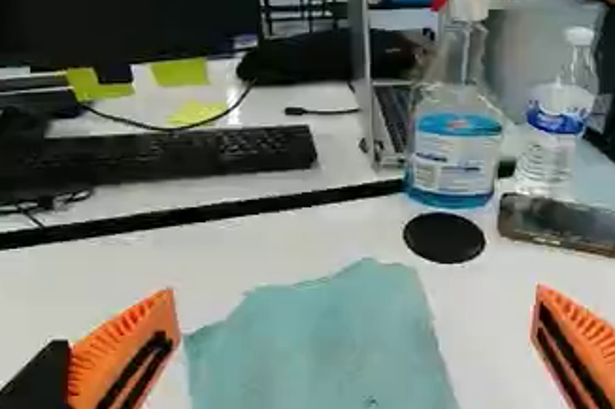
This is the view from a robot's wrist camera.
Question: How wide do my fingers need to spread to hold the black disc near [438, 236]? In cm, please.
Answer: 8.7 centimetres.

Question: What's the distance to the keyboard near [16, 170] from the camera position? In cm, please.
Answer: 55.4 centimetres.

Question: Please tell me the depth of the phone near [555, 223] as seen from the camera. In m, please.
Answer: 0.501 metres.

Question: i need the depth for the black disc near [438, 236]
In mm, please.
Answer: 499 millimetres.

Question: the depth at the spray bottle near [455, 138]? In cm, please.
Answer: 49.1 centimetres.

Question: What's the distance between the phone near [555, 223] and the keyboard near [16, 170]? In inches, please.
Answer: 25.5 inches.

